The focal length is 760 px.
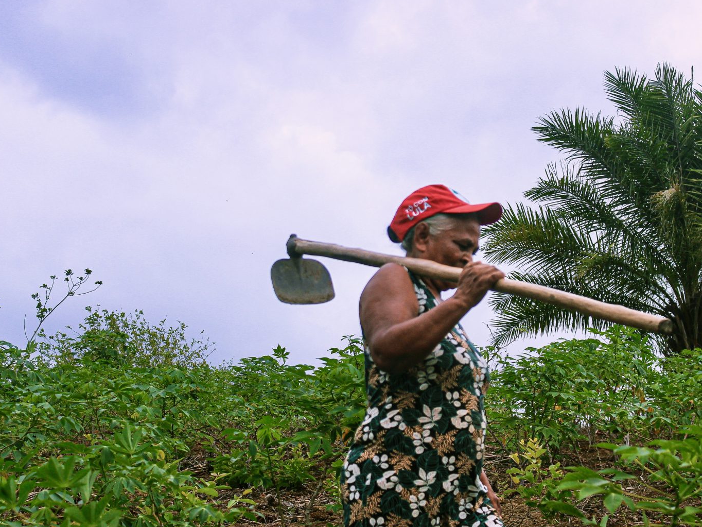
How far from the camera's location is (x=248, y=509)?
330 centimetres

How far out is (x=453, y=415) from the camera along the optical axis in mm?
2019

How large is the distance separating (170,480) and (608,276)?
11390 millimetres

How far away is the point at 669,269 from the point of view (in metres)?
12.7

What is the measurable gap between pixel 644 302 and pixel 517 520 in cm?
1009

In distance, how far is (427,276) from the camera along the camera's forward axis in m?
2.20

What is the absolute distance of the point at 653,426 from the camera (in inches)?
166

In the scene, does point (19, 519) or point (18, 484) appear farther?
point (19, 519)

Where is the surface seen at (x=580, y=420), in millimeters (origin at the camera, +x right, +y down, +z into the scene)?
(1339, 917, 4366)

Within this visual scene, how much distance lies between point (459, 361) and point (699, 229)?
1126 centimetres

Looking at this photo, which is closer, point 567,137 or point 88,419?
point 88,419

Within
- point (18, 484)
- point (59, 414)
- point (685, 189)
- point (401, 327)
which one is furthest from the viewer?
point (685, 189)

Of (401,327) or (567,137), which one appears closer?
(401,327)

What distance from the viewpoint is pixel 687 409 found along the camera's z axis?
3.94m

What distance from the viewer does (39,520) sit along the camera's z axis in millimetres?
2163

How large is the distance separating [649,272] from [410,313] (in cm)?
1175

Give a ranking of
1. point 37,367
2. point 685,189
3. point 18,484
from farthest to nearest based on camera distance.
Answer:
point 685,189, point 37,367, point 18,484

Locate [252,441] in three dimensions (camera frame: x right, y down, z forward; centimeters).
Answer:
(-38, 69, 296)

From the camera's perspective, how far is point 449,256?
2243 millimetres

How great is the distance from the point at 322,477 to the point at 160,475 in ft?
2.85

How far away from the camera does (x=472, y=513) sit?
201 cm

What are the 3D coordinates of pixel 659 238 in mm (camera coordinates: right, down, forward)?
(5167, -414, 12528)

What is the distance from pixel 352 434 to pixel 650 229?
1118cm
